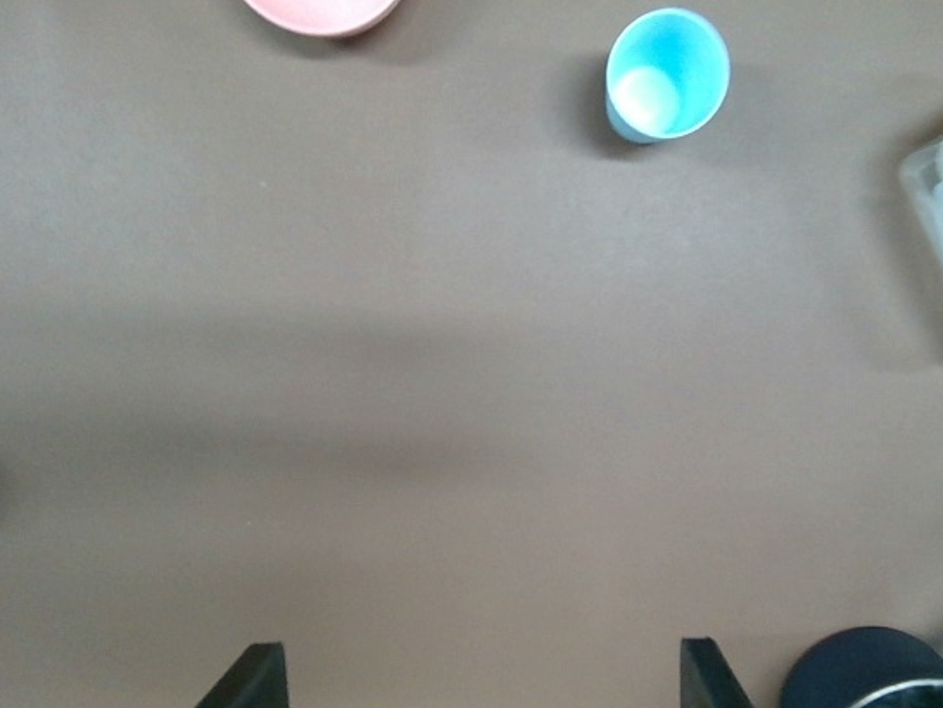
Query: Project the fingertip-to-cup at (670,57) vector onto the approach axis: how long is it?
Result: About 33.3 centimetres.
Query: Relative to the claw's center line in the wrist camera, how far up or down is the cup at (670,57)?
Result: Up: 26.6 centimetres.
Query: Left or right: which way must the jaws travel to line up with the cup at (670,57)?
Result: Right.
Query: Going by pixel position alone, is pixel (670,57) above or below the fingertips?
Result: Above.
